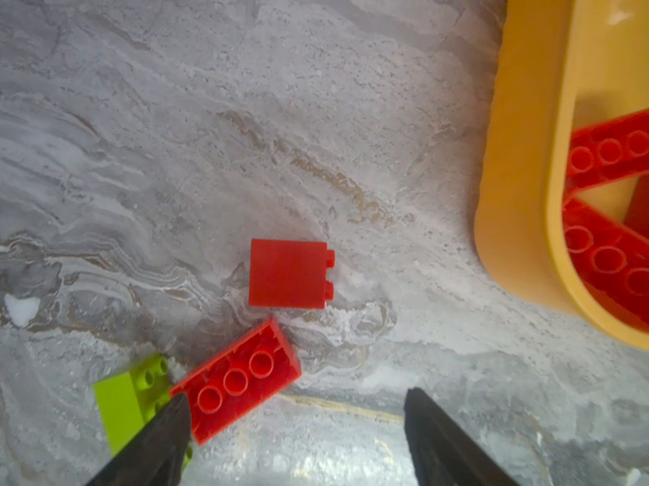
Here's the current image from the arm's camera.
Of the yellow tub at (596, 59) and the lime green lego at (131, 393), the object located farther from the end-effector's fingertips is the yellow tub.
If the yellow tub at (596, 59) were picked up and set down at the red lego at (287, 282), it would have traveled across the image to the left.
The yellow tub at (596, 59) is the target; the vertical direction the red lego at (287, 282) needs to travel in the image is up.
